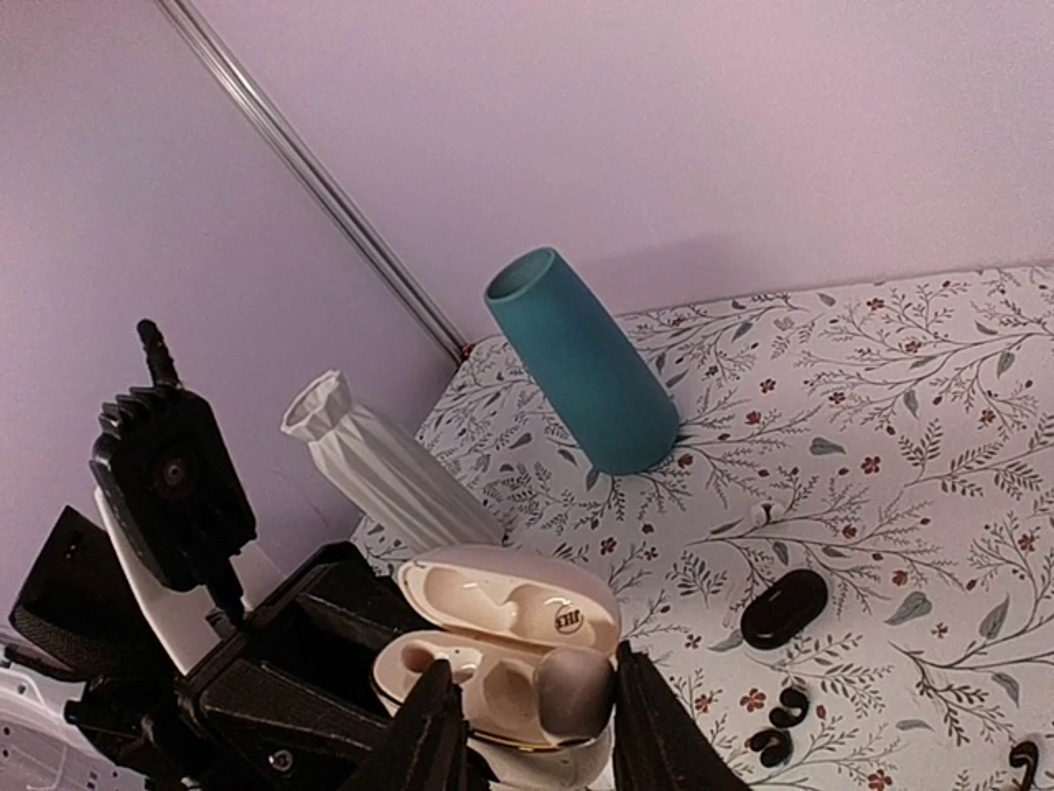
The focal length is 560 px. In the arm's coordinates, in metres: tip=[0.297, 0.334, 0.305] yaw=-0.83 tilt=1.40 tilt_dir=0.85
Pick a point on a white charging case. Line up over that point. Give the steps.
White charging case: pixel (503, 608)
Where the gripper would land: (536, 680)
Error right in the image ≈ -0.009 m
Error up in the image ≈ 0.019 m
Image right, in the arm's axes = (cos(yaw), sin(yaw)) = (cos(-0.83), sin(-0.83)) = (0.675, -0.738)
Image up, in the arm's axes = (-sin(yaw), cos(yaw)) = (0.738, 0.675)
Move = error right · image right + error up · image up = -0.009 · (0.675, -0.738) + 0.019 · (0.738, 0.675) = (0.008, 0.019) m
New position = tip + move = (0.297, 0.334) + (0.008, 0.019) = (0.305, 0.353) m
Distance to move = √(0.008² + 0.019²) = 0.021 m
Already lined up (within 0.02 m)? 0.021 ≥ 0.02, so no
